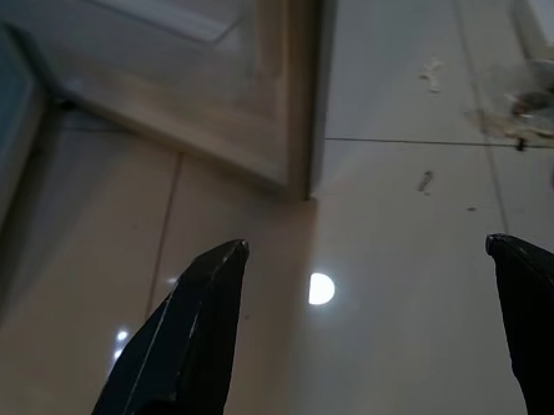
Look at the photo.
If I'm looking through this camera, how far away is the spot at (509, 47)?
about 1.138 m

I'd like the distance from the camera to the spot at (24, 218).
about 0.917 m

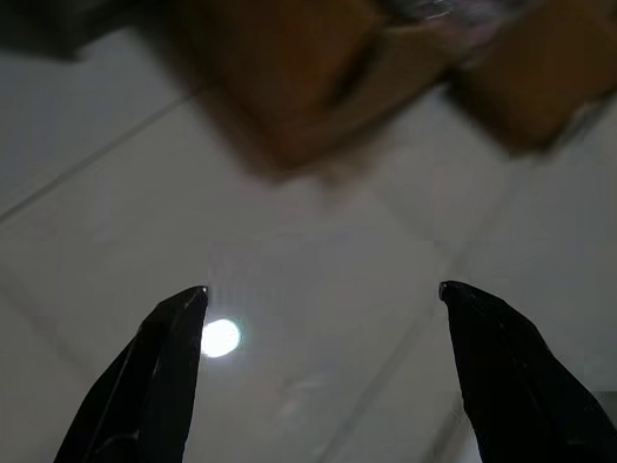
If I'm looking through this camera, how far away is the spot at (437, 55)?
about 0.841 m

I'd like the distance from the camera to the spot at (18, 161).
about 0.778 m

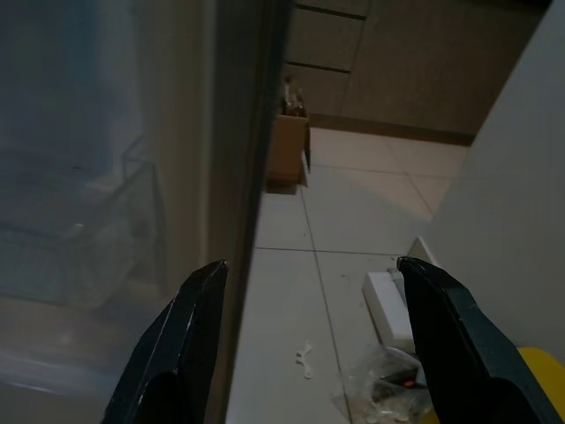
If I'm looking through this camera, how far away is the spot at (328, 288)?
about 1.200 m

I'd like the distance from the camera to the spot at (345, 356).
about 1.015 m

